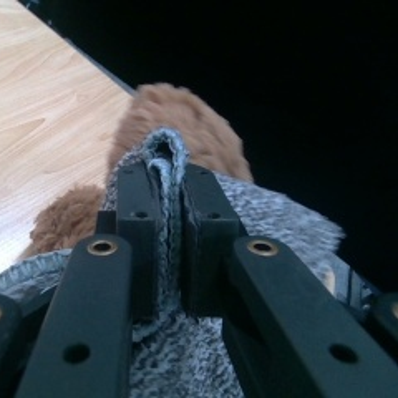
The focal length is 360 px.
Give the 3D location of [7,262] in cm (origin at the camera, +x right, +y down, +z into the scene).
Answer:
(-13.9, 4.7, 24.2)

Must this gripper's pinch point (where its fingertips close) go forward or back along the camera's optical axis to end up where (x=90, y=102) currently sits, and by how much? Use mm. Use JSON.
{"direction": "forward", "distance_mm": 311}

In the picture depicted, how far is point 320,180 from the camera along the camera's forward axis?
636 millimetres

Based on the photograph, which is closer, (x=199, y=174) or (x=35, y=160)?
(x=199, y=174)

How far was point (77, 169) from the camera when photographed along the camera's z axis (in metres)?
0.338

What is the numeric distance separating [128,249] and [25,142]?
0.968 ft

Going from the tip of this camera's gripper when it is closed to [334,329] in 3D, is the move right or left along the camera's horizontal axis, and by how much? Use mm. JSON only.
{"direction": "right", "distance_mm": 34}

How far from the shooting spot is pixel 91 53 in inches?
22.53

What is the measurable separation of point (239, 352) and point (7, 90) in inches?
14.62

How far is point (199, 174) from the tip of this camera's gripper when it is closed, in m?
0.013

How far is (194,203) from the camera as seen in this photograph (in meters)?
0.090

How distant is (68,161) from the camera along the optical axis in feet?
1.109

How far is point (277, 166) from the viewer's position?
65.8 centimetres

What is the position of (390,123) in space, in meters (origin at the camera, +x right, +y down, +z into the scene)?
(0.273, -0.110, 0.574)

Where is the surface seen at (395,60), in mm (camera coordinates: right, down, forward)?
(269, -193, 551)

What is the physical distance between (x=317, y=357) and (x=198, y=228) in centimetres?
3.8

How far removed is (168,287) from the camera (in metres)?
0.098

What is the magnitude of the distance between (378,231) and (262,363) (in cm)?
62.4

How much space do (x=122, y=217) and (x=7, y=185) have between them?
24.5 cm

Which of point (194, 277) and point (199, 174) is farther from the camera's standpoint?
point (199, 174)

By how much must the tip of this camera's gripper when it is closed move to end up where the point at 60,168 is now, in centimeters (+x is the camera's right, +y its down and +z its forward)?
(-11.8, -2.5, 22.0)

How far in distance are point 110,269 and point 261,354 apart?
3.3 cm

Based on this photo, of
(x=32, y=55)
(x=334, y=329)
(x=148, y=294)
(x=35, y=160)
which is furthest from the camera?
(x=32, y=55)

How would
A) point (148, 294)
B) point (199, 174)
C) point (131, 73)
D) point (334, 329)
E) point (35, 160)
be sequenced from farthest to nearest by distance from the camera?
point (131, 73) → point (35, 160) → point (199, 174) → point (148, 294) → point (334, 329)

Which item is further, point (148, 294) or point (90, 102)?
point (90, 102)

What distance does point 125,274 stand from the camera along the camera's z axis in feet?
0.219

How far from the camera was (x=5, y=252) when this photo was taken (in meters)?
0.246
